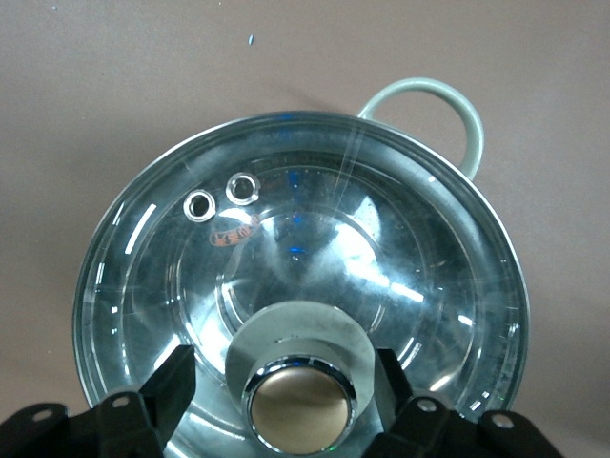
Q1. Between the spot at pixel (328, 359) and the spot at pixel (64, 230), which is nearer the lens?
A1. the spot at pixel (328, 359)

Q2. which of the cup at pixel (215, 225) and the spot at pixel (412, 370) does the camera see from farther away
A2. no cup visible

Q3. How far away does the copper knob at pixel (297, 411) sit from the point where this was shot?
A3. around 136 mm

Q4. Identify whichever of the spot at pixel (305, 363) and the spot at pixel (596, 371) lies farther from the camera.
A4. the spot at pixel (596, 371)

